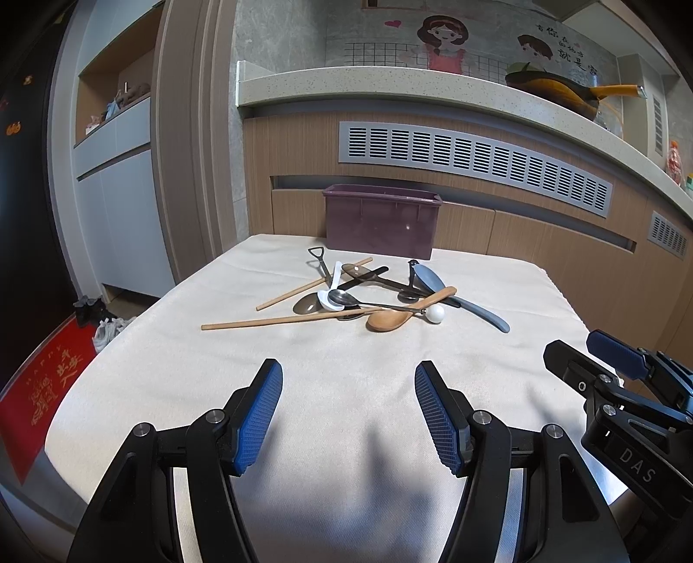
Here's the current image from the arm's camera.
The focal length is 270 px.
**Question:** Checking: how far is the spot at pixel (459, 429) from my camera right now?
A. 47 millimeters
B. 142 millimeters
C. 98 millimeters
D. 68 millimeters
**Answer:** D

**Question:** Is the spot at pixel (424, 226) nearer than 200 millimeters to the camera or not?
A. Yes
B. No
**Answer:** B

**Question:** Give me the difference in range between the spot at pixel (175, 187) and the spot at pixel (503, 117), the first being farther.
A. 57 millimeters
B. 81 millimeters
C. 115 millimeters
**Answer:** A

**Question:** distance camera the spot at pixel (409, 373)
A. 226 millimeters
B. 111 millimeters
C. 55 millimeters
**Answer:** A

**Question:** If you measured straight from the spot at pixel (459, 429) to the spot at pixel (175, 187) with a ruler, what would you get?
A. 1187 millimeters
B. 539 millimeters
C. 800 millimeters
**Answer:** B

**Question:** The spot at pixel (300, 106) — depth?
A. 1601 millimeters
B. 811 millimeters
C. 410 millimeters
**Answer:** C

